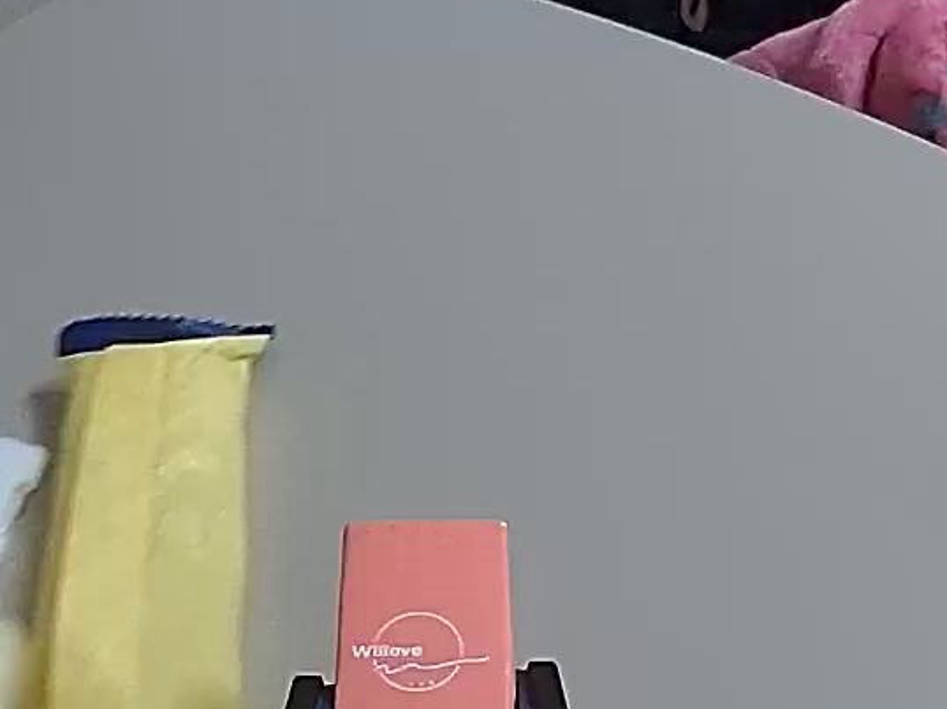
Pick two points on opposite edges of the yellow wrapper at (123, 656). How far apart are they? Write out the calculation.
Real size ≈ 3.3 cm
Endpoints: (36, 638), (241, 681)
Apparent size = √((241 − 36)² + (681 − 638)²) = 209 px
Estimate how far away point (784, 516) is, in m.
0.176
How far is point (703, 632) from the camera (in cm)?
16.5
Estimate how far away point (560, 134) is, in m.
0.265
